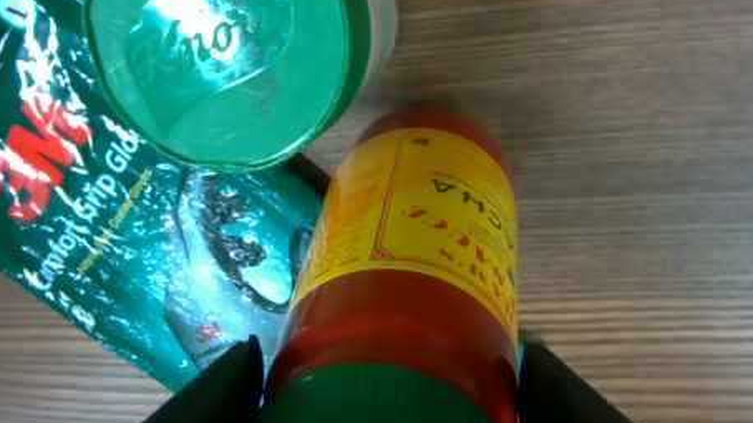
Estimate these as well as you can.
With +z pointing forward from the camera, does the sauce bottle near (412, 229) have the greater z coordinate compared with the green glove packet near (15, 189)?
Answer:
No
After a horizontal flip of the picture, which one should I tell a viewer is the rightmost, the sauce bottle near (412, 229) or the green-lidded jar near (221, 25)?
Answer:
The green-lidded jar
Would a sideways shift to the camera's left take the gripper toward or away from the green glove packet near (15, 189)?
Answer:
Toward
If the arm swaps the places of the green-lidded jar near (221, 25) and the green glove packet near (15, 189), which way does the green glove packet near (15, 189) travel in the image, right or left?
Answer:
Right
First claim: the green glove packet near (15, 189) is not nearer the camera than the sauce bottle near (412, 229). Second claim: the sauce bottle near (412, 229) is not nearer the camera than the green glove packet near (15, 189). Which is mistaken, the second claim or the first claim?
Answer:
The second claim
